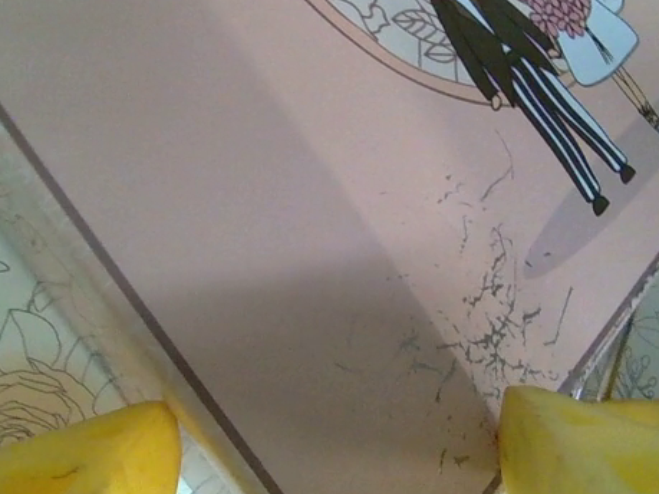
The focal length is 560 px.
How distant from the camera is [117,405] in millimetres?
150

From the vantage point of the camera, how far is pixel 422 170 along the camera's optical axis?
111 mm

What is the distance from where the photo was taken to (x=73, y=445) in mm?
77

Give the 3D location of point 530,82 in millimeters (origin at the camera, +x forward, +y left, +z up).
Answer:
(129, -47, 39)

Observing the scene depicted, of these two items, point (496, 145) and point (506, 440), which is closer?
point (506, 440)

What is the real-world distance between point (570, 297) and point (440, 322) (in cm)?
3.1

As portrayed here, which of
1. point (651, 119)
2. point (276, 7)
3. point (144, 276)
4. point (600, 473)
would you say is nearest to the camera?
point (600, 473)

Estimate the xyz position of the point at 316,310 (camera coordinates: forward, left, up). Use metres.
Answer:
(0.095, 0.002, -0.011)

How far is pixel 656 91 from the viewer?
146mm

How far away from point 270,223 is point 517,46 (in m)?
0.079

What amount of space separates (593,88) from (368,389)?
0.314ft

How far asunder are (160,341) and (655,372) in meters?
0.225

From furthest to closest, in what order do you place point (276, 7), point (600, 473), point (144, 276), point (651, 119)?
point (651, 119) > point (276, 7) > point (144, 276) > point (600, 473)

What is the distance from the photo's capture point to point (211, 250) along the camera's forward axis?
3.62 inches

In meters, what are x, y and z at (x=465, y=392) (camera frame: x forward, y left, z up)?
(0.100, -0.024, -0.026)

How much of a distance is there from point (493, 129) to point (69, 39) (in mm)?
85

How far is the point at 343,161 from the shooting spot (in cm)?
10.5

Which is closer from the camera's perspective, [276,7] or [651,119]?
[276,7]

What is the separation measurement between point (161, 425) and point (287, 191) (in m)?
0.044

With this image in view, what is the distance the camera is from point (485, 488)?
9.6cm

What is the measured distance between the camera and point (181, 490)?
0.151 metres

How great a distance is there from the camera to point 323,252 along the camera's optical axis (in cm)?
9.9

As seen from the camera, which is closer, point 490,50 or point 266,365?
point 266,365
